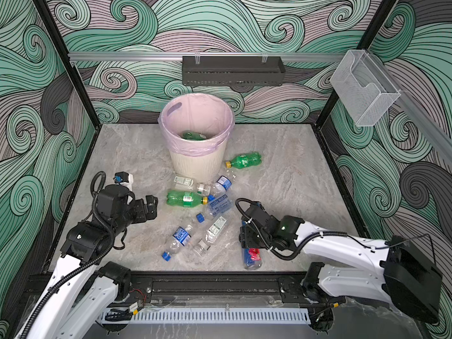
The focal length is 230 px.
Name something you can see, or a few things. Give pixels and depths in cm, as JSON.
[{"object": "white ribbed waste bin", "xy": [204, 167], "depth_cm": 91.5}, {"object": "green bottle near bin", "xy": [253, 159], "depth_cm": 103.3}]
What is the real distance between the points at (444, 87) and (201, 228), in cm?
84.8
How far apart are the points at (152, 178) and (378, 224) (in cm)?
90.5
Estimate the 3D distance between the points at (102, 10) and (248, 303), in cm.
110.7
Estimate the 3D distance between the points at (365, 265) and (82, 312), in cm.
61.9
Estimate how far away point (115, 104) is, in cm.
118.5
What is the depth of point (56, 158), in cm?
93.7
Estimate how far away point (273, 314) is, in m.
0.71
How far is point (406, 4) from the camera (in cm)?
75.6
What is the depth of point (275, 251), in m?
0.61
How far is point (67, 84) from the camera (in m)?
1.02
